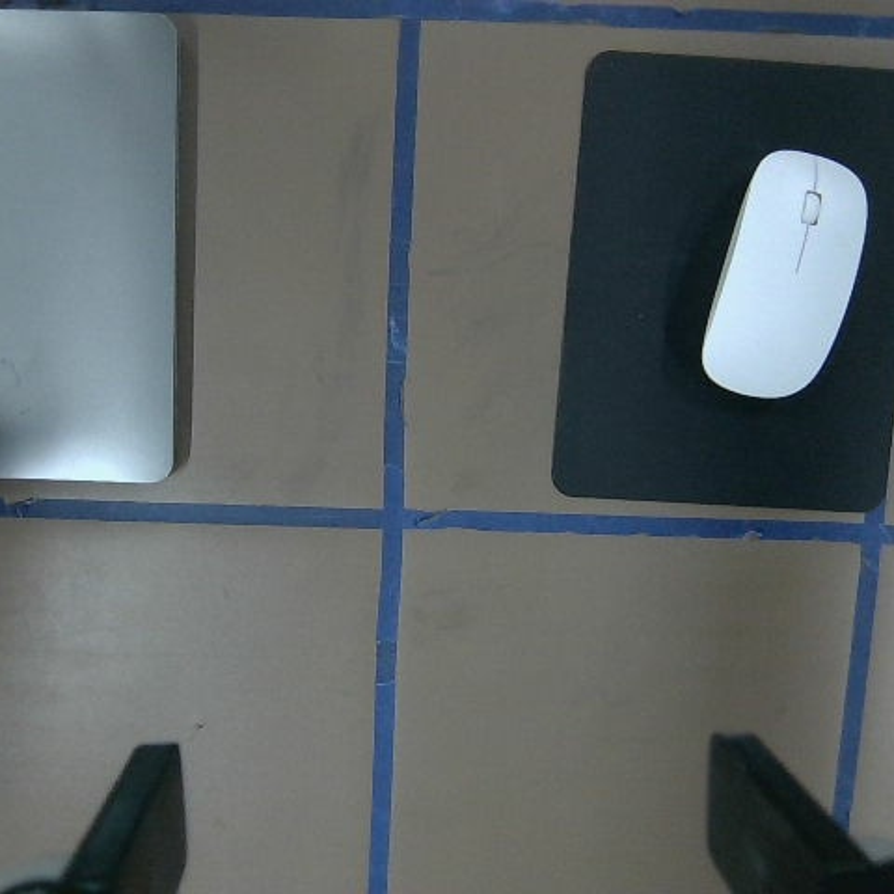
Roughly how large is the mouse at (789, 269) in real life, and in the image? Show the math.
Actual span ~ 11.3 cm
Edges: (753, 396), (823, 156)
Span in the image = sqrt((823 - 753)**2 + (396 - 156)**2) = 250 px
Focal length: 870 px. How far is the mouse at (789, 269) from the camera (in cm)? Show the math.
Distance from the camera = focal length * actual span / span in the image = 870 * 11.3 / 250 = 39.3 cm
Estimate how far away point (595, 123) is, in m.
0.405
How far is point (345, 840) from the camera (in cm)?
44.7
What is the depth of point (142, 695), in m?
0.437
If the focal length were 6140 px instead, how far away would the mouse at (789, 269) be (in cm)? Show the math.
Distance from the camera = focal length * actual span / span in the image = 6140 * 11.3 / 250 = 277.5 cm
